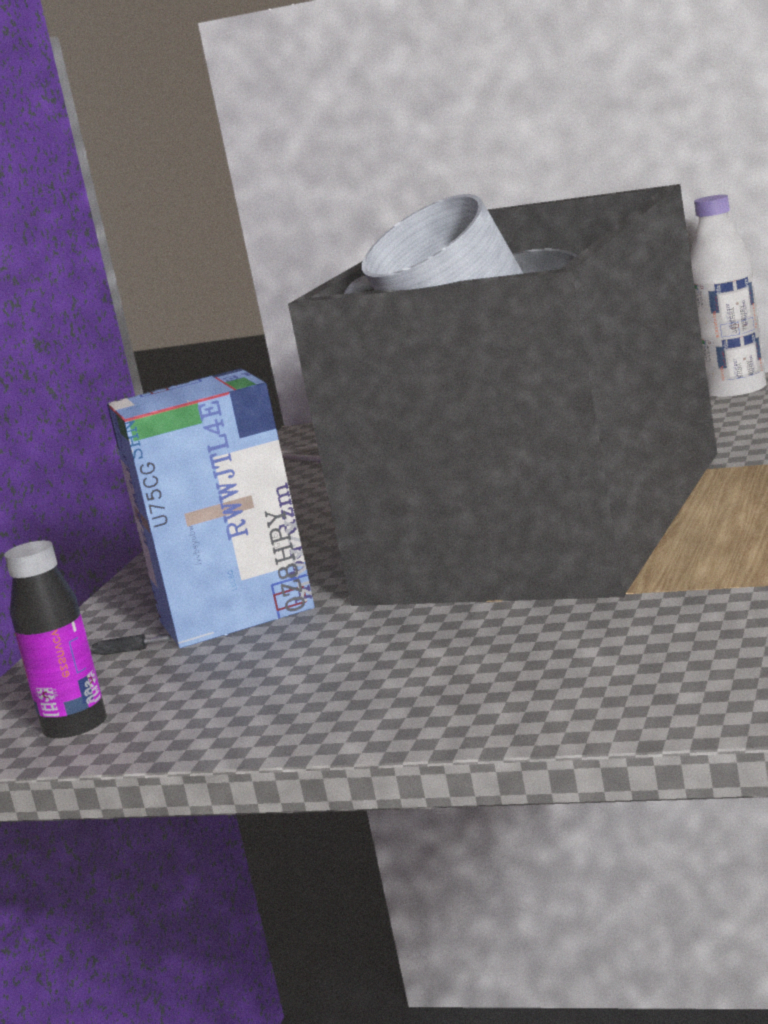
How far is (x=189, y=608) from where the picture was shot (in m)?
1.202

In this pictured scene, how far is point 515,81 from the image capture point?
1614 mm

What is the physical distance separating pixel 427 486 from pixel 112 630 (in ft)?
0.892

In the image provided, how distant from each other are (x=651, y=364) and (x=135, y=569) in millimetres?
453

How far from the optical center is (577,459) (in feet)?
3.672

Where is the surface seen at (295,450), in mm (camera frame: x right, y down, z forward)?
(-84, -59, 1646)

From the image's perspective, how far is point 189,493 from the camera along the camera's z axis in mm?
1184

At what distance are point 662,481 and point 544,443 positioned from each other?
15.4 cm

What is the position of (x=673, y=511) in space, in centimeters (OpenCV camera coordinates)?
(21.2, 0.0, 126.6)

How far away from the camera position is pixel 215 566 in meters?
1.202

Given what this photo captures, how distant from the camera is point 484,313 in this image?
110.8cm

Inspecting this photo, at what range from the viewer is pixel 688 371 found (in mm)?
1327

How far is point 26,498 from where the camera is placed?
1.589 metres

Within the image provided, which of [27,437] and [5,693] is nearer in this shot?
[5,693]

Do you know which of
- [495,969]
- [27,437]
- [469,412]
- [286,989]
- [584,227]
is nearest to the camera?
[469,412]

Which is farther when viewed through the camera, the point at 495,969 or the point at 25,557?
the point at 495,969

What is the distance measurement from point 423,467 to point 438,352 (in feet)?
0.269
